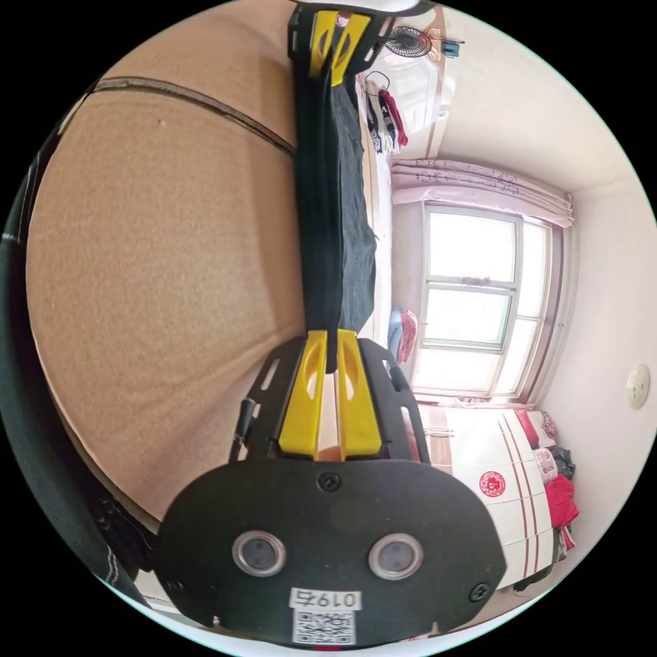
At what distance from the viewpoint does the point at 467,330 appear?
9.635ft

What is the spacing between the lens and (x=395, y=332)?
7.976ft

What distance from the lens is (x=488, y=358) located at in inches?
113.95

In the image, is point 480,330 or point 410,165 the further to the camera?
point 480,330

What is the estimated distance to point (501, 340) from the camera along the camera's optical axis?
2701mm

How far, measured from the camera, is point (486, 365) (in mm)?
2963

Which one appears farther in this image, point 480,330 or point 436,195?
point 480,330

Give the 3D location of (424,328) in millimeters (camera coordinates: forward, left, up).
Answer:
(3014, -1603, 52)

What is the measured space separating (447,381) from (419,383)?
0.60 metres

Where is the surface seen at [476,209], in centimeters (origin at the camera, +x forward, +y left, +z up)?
(210.3, -229.5, 191.3)

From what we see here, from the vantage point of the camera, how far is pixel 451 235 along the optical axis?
250.0 centimetres

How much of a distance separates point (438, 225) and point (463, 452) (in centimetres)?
346.7

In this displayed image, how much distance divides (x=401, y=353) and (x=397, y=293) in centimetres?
95.5

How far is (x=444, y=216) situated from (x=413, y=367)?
8.669 ft

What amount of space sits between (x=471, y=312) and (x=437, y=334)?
739 millimetres

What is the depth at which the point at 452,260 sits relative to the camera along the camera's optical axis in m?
2.64

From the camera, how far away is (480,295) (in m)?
2.64

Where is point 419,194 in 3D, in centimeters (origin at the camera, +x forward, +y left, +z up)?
(206.3, -122.0, 186.8)

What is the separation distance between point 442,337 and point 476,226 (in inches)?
79.84

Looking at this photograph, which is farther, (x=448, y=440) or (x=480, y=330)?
(x=480, y=330)

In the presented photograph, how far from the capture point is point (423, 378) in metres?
3.59
